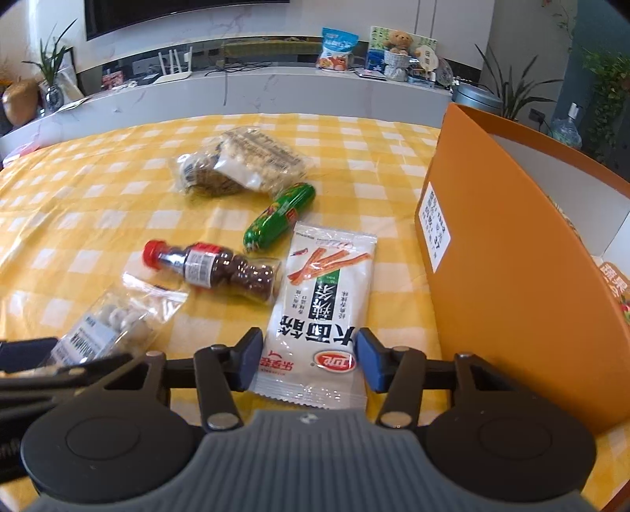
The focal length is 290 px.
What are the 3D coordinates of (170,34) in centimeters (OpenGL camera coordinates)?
(-77.5, 128.5, -112.6)

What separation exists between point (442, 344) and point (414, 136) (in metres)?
0.357

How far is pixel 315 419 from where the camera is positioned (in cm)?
5.6

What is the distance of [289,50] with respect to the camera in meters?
1.296

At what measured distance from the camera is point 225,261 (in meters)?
0.173

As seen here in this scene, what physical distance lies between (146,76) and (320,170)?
1661 millimetres

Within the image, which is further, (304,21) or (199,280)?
(304,21)

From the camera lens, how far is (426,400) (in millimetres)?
144

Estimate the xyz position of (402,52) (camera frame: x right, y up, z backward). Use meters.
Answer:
(0.480, 1.111, -1.188)

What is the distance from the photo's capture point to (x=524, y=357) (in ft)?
0.285

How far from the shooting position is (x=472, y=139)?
139 millimetres

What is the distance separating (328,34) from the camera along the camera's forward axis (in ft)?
3.943

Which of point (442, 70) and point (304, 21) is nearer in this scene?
point (304, 21)

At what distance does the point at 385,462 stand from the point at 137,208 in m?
0.289

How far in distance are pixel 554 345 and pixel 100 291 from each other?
0.863 feet

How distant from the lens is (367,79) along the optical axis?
47.63 inches

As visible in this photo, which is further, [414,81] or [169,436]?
[414,81]
